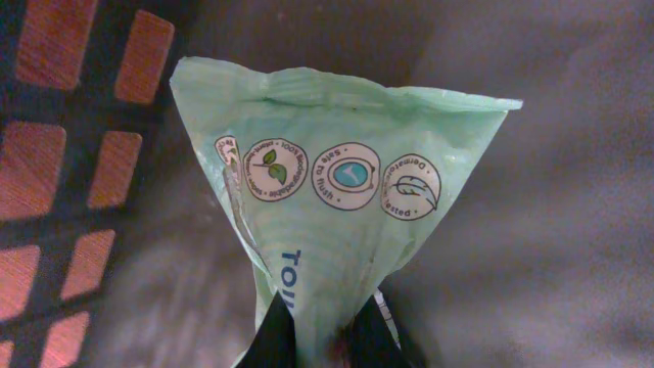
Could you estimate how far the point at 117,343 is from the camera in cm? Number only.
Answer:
13.6
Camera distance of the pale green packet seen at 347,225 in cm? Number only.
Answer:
7.8
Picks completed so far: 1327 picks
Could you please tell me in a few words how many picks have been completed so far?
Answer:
1327 picks
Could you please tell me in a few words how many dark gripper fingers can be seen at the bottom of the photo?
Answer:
Two fingers
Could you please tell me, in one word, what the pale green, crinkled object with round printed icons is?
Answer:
Packet
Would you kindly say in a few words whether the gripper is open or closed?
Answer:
Closed on an object
